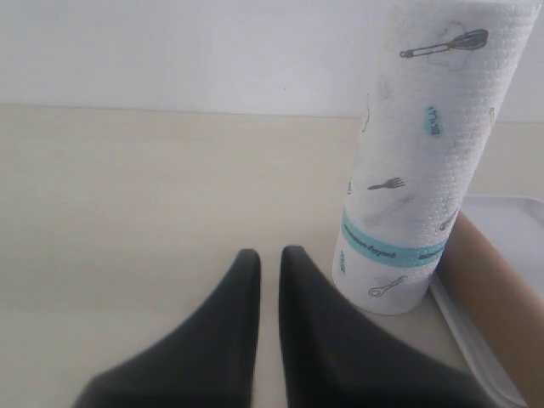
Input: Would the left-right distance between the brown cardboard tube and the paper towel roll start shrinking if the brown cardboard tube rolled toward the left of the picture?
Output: yes
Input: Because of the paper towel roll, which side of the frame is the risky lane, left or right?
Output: right
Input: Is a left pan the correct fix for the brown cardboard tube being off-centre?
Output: no
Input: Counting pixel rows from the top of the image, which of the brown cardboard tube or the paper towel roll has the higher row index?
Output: the brown cardboard tube
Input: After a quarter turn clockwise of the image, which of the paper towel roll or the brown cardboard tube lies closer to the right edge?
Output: the paper towel roll
